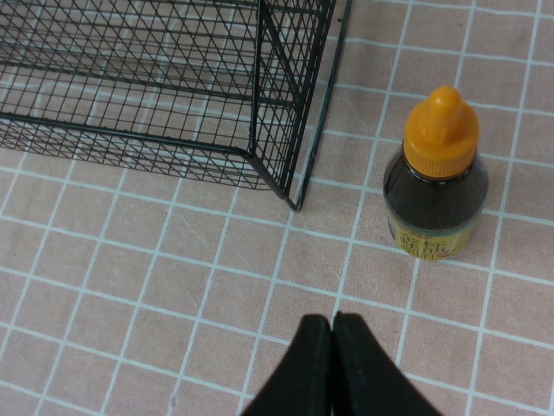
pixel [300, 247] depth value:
38.1 centimeters
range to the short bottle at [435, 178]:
23.2 centimeters
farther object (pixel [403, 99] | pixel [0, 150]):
Pixel [0, 150]
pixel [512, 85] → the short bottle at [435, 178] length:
19.5 centimeters
